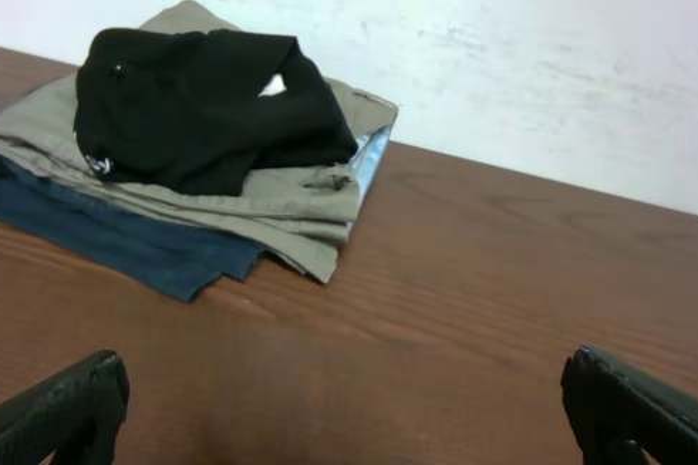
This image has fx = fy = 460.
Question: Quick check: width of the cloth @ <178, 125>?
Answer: 198 mm

